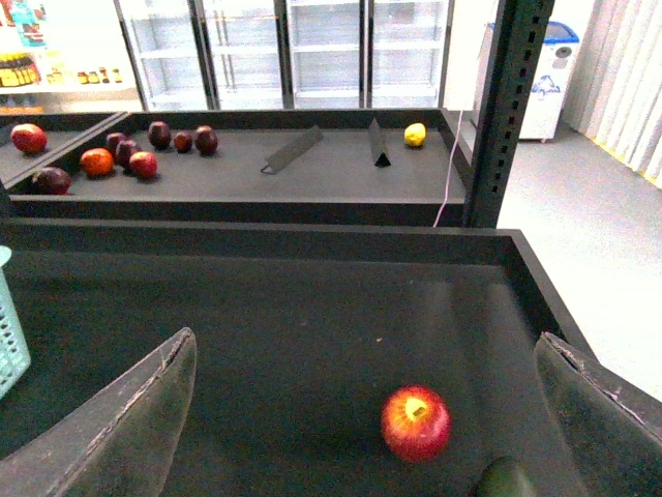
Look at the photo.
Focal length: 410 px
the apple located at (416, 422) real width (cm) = 7.6
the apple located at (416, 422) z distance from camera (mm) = 457
